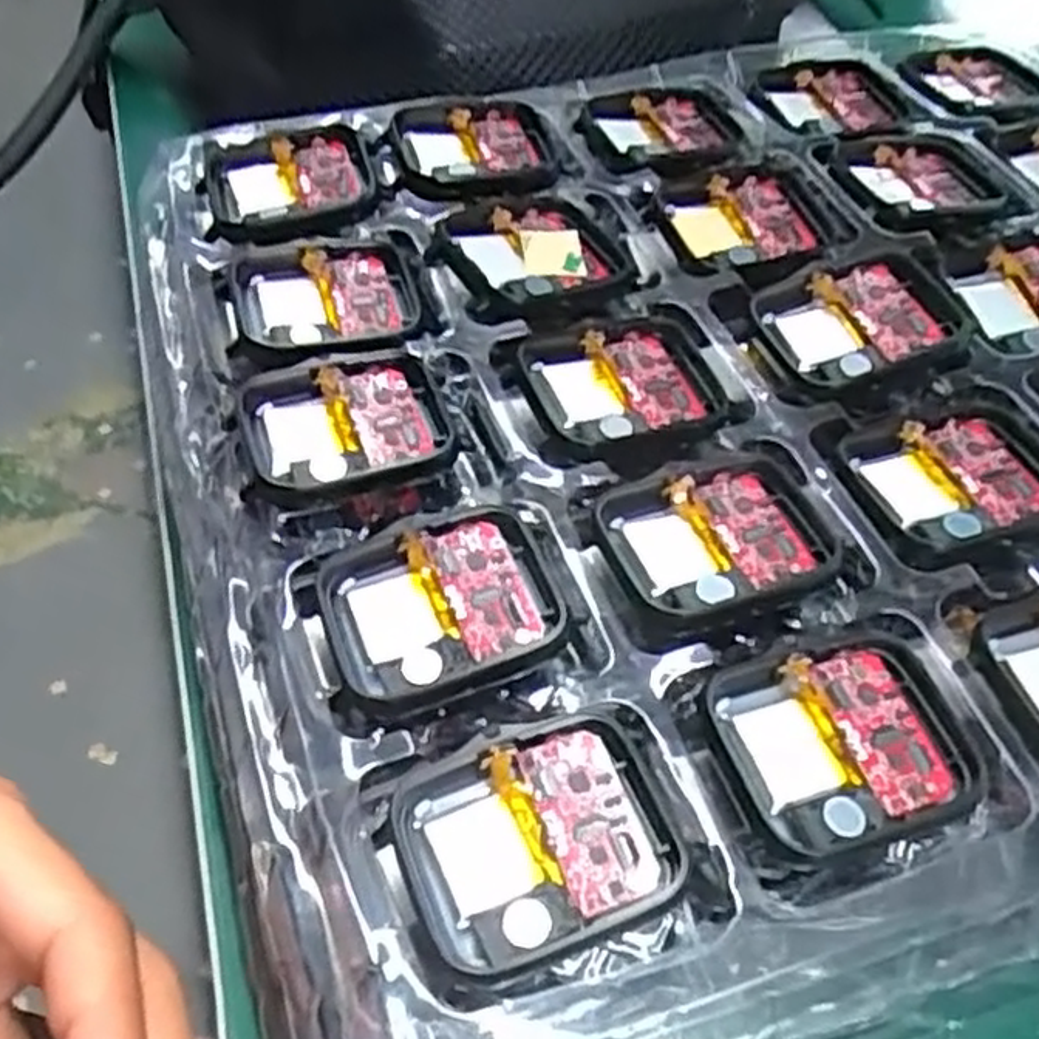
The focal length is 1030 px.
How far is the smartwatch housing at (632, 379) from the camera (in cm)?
23.6
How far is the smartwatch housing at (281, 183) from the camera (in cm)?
27.6
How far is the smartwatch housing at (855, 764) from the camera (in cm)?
18.1
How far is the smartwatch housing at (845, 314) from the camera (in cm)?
24.7
